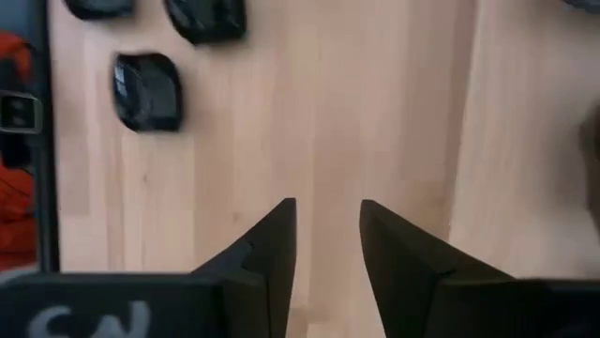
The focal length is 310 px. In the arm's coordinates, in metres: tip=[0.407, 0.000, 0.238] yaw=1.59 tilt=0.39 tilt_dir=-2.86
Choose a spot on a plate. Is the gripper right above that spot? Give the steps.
Plate: pixel (147, 90)
Spot straight below the gripper: (331, 187)
Gap right in the image: about -0.200 m
Gap up in the image: about 0.104 m
Image right, in the arm's axes = (cos(yaw), sin(yaw)) = (cos(1.59), sin(1.59)) = (-0.019, 1.000)
Image up, in the arm's axes = (-sin(yaw), cos(yaw)) = (-1.000, -0.019)
Move = gap right * image right + gap up * image up = -0.200 * (-0.019, 1.000) + 0.104 * (-1.000, -0.019) = (-0.100, -0.202) m
New position = tip + move = (0.407, 0.000) + (-0.100, -0.202) = (0.307, -0.202) m
Length of the move = sqrt((-0.100)^2 + (-0.202)^2) = 0.225 m
Lined up (within 0.02 m)? 0.225 >= 0.02, so no
